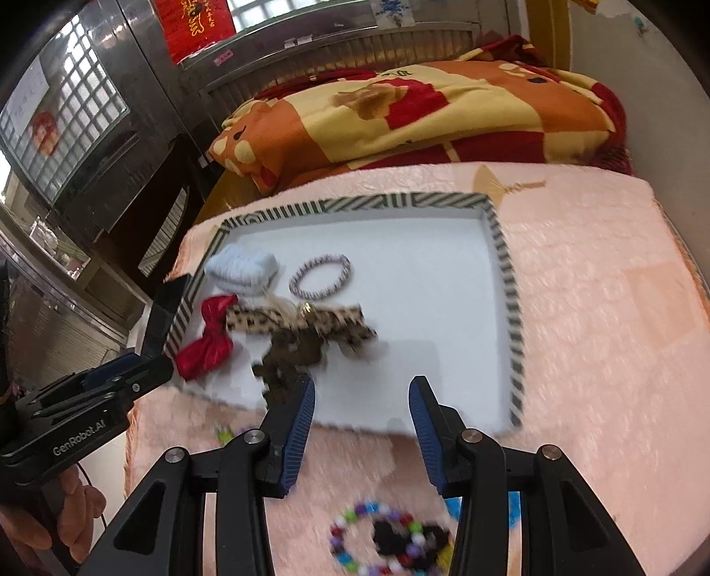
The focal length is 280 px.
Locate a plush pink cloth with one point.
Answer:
(600, 310)

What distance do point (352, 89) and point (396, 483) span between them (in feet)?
1.584

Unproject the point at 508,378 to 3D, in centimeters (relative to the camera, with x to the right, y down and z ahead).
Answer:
(11.1, 6.3, 16.8)

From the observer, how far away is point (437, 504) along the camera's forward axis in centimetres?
14.4

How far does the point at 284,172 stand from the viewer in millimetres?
344

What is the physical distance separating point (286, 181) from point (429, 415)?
1.184 feet

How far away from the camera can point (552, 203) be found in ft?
0.861

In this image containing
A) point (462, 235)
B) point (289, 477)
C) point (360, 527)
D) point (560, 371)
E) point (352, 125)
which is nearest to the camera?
point (289, 477)

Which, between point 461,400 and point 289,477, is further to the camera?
point 461,400

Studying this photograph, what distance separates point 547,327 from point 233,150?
0.416 m

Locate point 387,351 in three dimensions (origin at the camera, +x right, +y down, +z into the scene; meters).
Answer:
(0.026, 0.051, 0.218)

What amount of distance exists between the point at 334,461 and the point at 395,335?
0.114 m

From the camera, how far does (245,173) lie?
33.9 cm

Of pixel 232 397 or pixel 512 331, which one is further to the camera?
pixel 232 397

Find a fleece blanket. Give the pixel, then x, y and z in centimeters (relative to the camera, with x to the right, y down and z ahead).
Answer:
(444, 114), at (10.7, -21.5, 27.4)

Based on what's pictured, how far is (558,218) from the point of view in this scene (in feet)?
0.831

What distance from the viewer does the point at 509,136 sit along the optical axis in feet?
0.896

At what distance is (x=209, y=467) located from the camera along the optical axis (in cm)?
6.1

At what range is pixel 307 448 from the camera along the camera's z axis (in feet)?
0.617

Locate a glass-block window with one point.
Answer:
[65,100]
